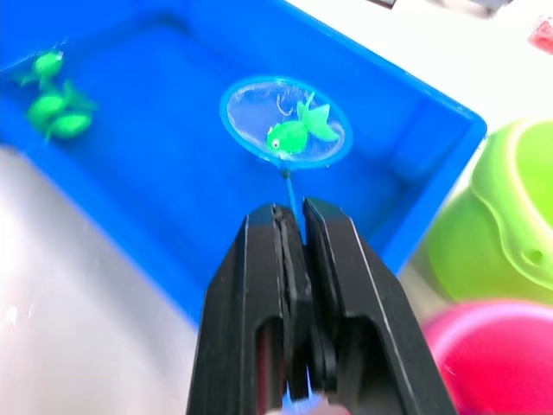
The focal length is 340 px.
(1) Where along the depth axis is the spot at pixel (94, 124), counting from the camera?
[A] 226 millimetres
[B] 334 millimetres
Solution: A
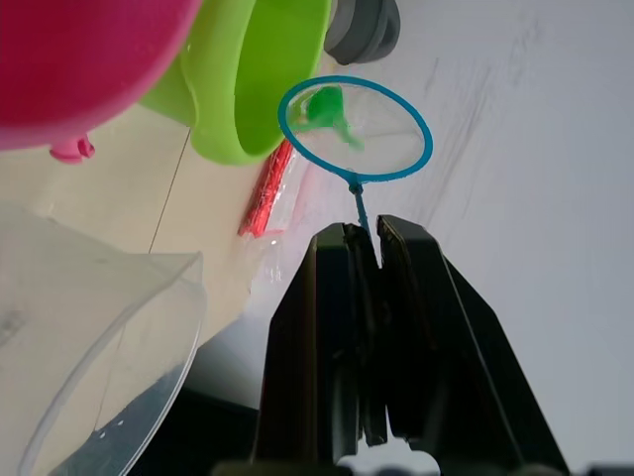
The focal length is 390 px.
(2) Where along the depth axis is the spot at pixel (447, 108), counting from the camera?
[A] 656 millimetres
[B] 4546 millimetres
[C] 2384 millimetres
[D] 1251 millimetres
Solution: A
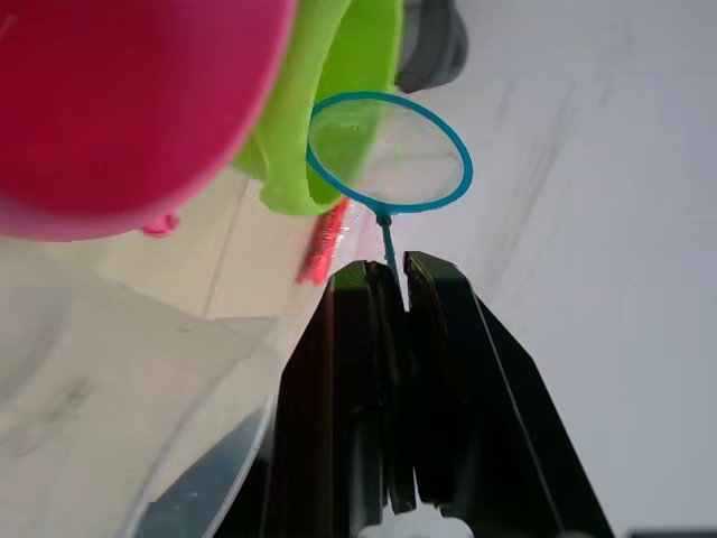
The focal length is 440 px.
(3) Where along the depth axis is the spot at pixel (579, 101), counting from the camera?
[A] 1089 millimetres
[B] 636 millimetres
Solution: B
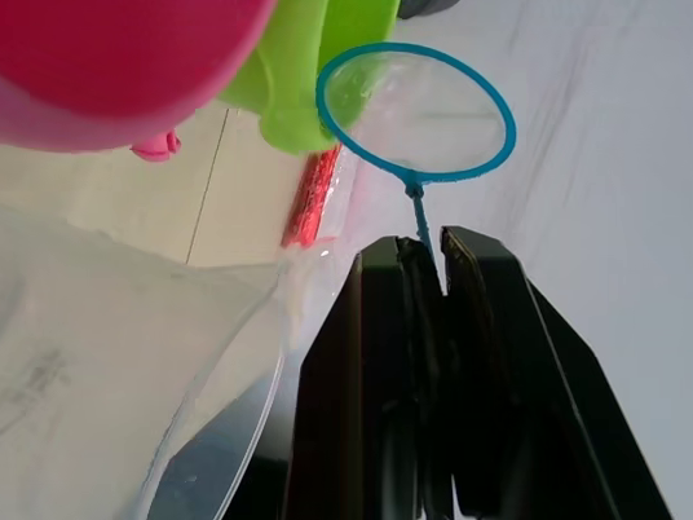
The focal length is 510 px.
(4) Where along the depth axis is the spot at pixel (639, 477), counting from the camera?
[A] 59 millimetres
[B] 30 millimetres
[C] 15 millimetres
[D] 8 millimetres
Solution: A
